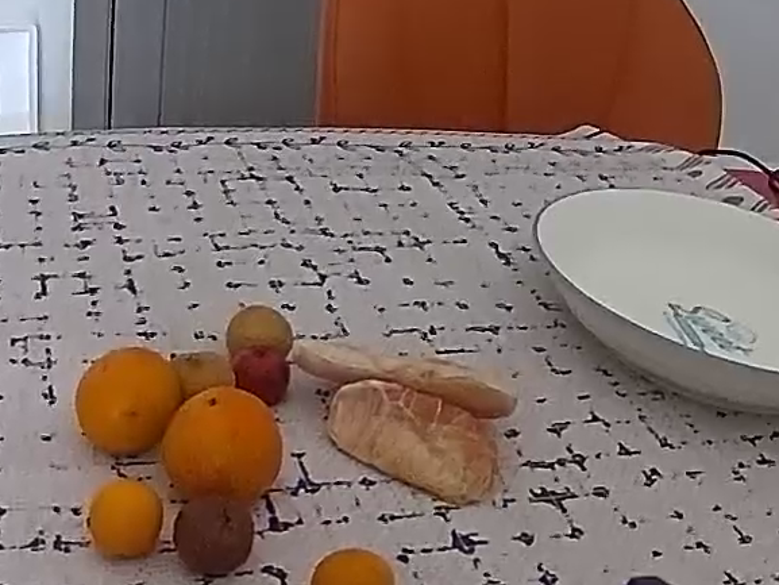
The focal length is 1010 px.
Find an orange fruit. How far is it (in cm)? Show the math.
Pixel: (216, 447)
Edge pixels: (161, 445), (281, 445)
Size in pixels = 281 − 161 = 120 px
Actual size ≈ 4.0 cm
Distance from the camera = focal length × actual size ÷ size in pixels = 1010 × 4.0 ÷ 120 = 33.7 cm
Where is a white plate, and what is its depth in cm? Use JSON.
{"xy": [735, 307], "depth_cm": 50.5}
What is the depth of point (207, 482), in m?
0.330
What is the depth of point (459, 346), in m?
0.454
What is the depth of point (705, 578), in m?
0.326
